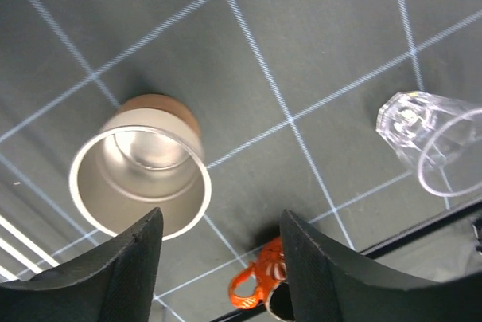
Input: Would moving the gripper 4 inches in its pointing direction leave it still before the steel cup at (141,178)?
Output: no
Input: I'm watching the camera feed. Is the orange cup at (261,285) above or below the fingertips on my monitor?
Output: below
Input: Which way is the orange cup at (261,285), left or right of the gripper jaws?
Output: right
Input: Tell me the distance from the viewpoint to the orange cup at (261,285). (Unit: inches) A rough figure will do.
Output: 11 inches
